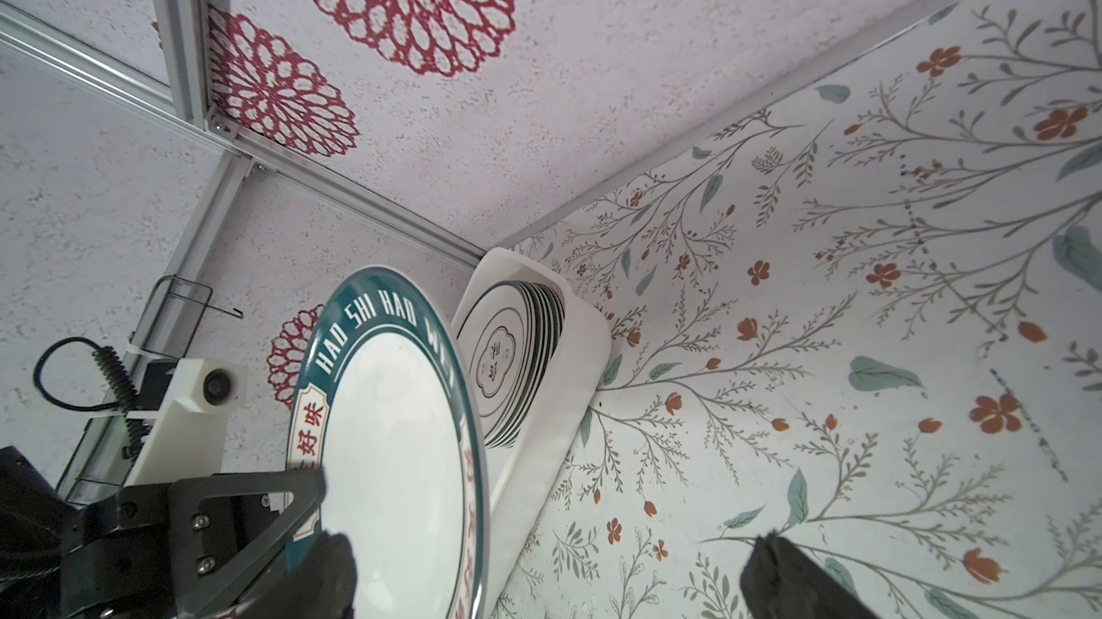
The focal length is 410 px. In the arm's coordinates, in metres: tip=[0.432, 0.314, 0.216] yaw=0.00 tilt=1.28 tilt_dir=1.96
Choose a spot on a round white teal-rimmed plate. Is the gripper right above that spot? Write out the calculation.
Round white teal-rimmed plate: at (385, 421)
Going straight down, the gripper lands at: (882, 597)
Gap right in the image ≈ -0.113 m
Gap up in the image ≈ 0.067 m
Image right, in the arm's axes = (cos(yaw), sin(yaw)) = (cos(0.00), sin(0.00)) = (1.000, 0.000)
Image up, in the arm's axes = (-sin(yaw), cos(yaw)) = (0.000, 1.000)
Move = gap right × image right + gap up × image up = -0.113 × (1.000, 0.000) + 0.067 × (0.000, 1.000) = (-0.113, 0.067) m
New position = tip + move = (0.432, 0.314) + (-0.113, 0.067) = (0.319, 0.381) m
Distance to move = √((-0.113)² + 0.067²) = 0.131 m
Lined up (within 0.02 m)? 0.131 ≥ 0.02, so no
